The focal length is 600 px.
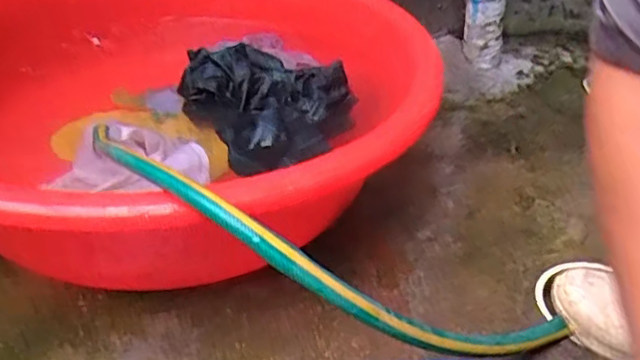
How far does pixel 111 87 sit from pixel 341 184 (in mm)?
651

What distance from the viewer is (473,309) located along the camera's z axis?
0.62m

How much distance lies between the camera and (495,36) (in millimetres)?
1037

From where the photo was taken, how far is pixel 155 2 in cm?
91.7

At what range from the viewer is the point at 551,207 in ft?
2.53

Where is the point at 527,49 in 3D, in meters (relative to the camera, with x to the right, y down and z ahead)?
(0.385, -0.244, 1.128)

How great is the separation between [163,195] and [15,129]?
2.119 ft

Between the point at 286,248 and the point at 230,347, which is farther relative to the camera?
the point at 230,347

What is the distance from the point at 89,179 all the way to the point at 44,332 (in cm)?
15.5

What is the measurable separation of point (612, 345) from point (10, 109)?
0.89 m

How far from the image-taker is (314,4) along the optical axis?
89.4 centimetres

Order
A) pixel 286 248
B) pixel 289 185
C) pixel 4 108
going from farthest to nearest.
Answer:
pixel 4 108 → pixel 289 185 → pixel 286 248

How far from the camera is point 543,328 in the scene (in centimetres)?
56.2

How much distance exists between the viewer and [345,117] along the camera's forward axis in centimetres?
65.9

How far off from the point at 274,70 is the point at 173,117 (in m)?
0.15

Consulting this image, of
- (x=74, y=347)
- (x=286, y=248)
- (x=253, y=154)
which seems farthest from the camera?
(x=253, y=154)

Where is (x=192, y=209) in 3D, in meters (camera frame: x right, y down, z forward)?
(-0.094, 0.022, 0.439)

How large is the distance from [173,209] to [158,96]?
357 mm

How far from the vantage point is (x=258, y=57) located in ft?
2.52

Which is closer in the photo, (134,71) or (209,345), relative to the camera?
(209,345)

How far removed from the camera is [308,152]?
61.4 cm

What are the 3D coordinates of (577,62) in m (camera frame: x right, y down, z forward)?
(0.484, -0.221, 1.150)

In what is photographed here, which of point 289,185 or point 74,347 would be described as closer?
point 289,185
